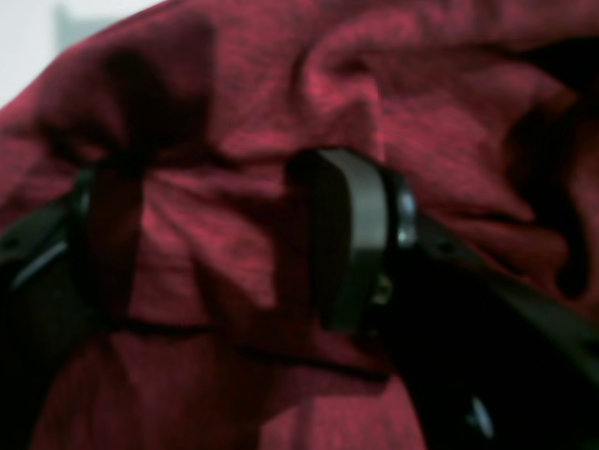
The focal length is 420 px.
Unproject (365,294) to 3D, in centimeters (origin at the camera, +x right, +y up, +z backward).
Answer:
(1.3, -1.4, -8.8)

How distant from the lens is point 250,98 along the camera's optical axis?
0.111m

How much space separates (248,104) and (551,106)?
86mm

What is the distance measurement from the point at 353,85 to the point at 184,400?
105 millimetres

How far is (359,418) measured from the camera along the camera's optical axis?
13.7 centimetres

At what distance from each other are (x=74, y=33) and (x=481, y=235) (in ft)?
0.418

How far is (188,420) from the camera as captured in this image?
129 mm

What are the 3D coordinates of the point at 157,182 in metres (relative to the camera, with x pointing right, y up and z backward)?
(-0.039, 0.012, -0.111)

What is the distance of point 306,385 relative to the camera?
13.5cm

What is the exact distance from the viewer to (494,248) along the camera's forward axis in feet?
0.412

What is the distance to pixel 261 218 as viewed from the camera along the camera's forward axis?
0.116 meters

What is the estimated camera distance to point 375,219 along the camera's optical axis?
8.4 centimetres

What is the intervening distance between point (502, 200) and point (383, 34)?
0.187ft

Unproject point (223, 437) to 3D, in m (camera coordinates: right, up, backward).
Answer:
(-0.024, -0.066, -0.131)

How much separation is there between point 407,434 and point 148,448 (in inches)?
3.18

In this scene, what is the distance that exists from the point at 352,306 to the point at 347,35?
7.4 centimetres

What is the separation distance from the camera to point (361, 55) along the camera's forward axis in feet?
0.390

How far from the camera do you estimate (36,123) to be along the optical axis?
0.109 meters
